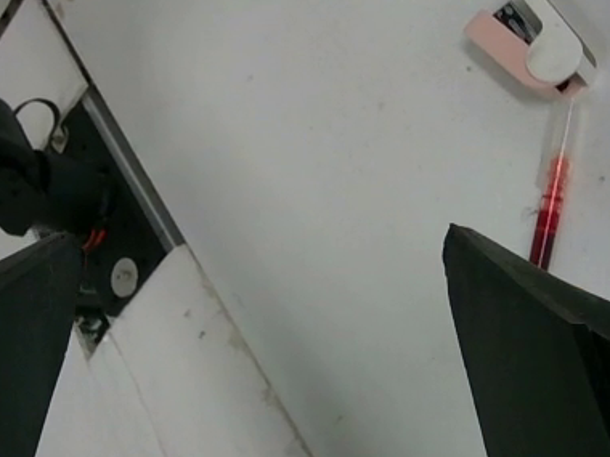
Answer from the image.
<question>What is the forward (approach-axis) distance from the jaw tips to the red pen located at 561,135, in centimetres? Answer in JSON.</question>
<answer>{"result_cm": 12.8}</answer>
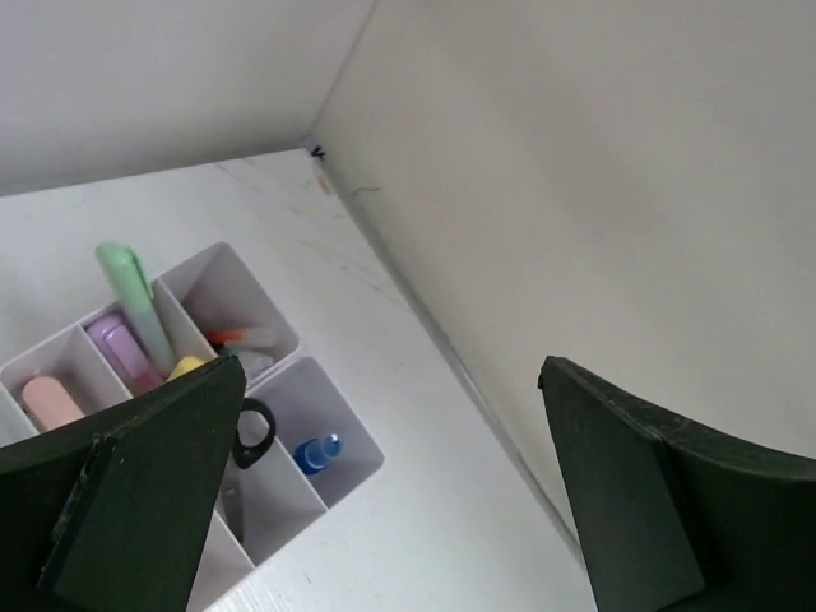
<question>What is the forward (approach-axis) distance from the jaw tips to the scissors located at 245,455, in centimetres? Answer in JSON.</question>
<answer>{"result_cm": 5.0}</answer>
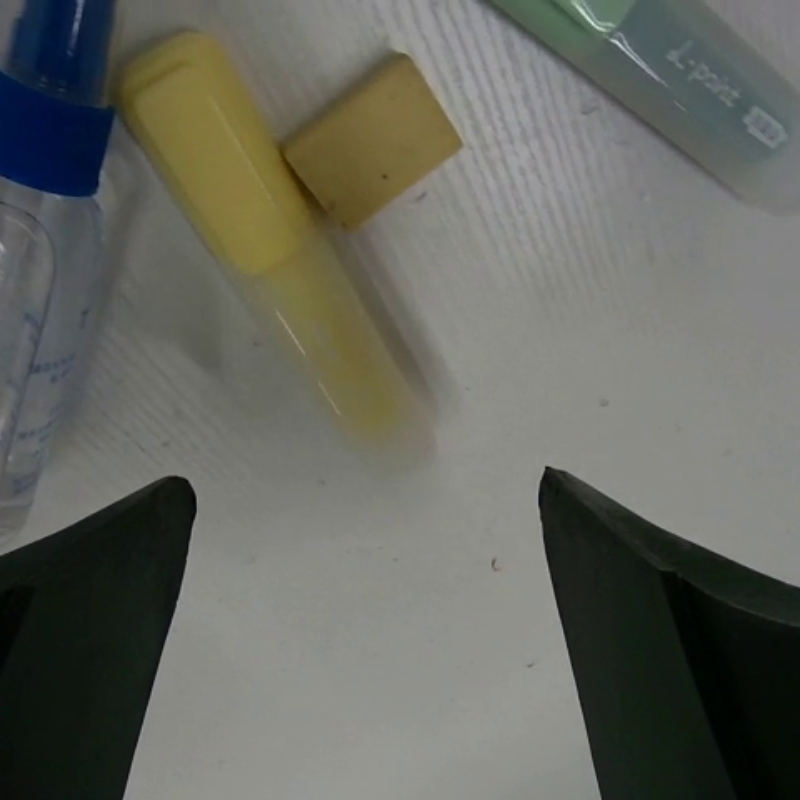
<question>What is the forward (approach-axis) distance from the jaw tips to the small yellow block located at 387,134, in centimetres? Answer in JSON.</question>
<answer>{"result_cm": 4.9}</answer>
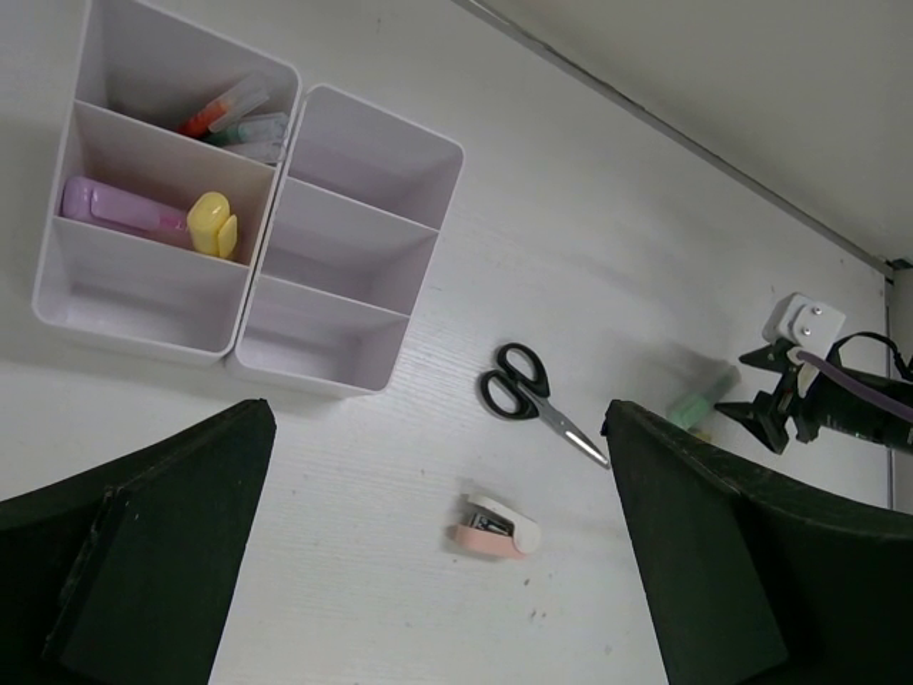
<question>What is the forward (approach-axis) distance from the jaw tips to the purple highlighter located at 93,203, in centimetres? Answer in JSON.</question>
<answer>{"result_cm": 14.4}</answer>
